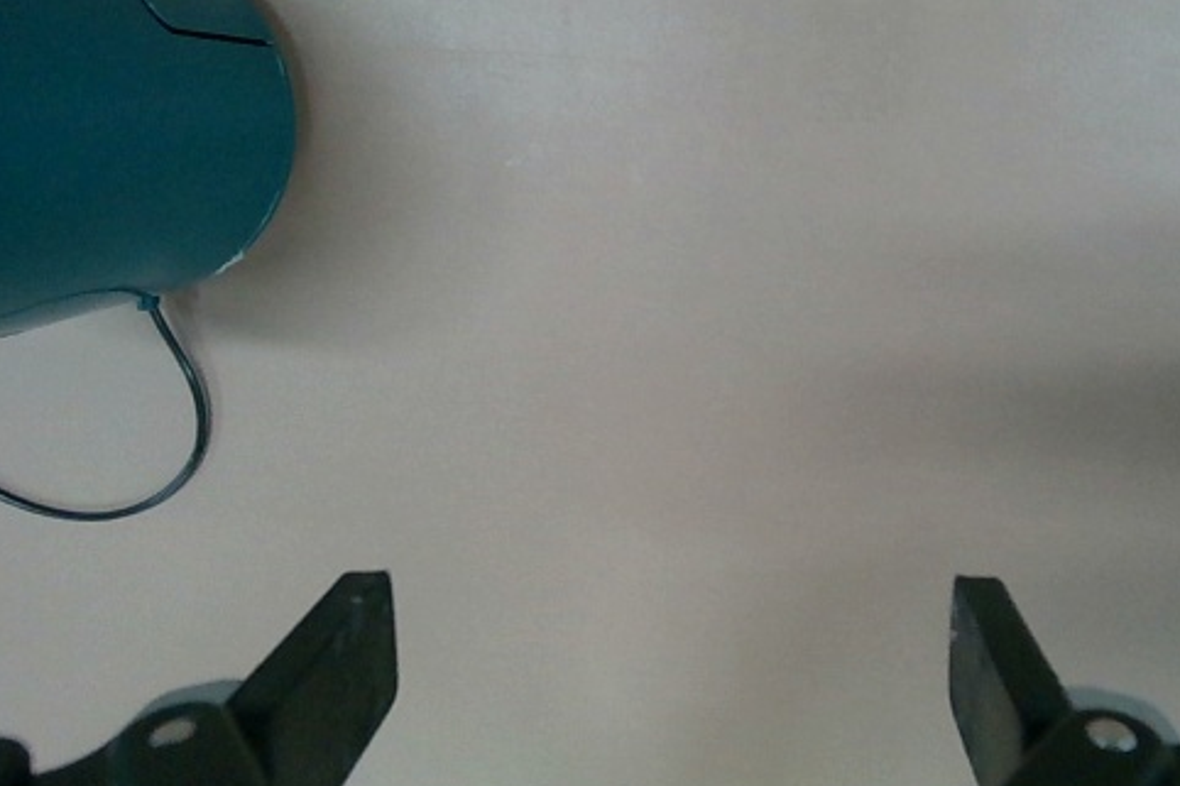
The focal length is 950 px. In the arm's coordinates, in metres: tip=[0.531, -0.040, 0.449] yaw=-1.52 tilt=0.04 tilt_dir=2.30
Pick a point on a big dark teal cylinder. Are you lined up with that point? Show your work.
Big dark teal cylinder: at (118, 121)
Where the gripper would land: (739, 296)
Error right in the picture ≈ -0.289 m
Error up in the picture ≈ 0.109 m
Picture right, in the arm's axes = (cos(yaw), sin(yaw)) = (cos(-1.52), sin(-1.52)) = (0.051, -0.999)
Picture up, in the arm's axes = (-sin(yaw), cos(yaw)) = (0.999, 0.051)
Move = error right × picture right + error up × picture up = -0.289 × (0.051, -0.999) + 0.109 × (0.999, 0.051) = (0.094, 0.294) m
New position = tip + move = (0.531, -0.040) + (0.094, 0.294) = (0.625, 0.254) m
Length of the move = √(0.094² + 0.294²) = 0.309 m
Lined up (within 0.02 m)? 0.309 ≥ 0.02, so no
